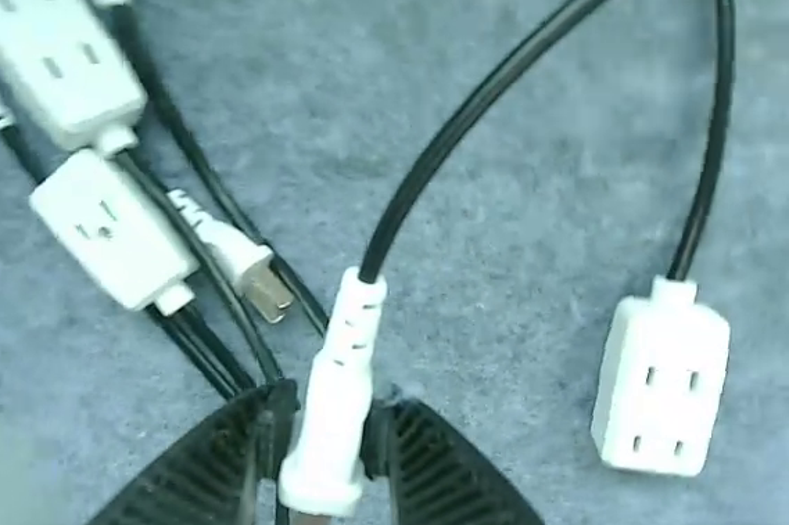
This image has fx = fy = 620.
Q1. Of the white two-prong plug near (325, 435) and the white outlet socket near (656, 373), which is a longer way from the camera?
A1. The white outlet socket

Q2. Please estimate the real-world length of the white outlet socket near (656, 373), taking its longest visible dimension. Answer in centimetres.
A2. About 5.7 cm

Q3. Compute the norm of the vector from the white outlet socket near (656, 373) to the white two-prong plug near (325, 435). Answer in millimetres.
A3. About 110 mm

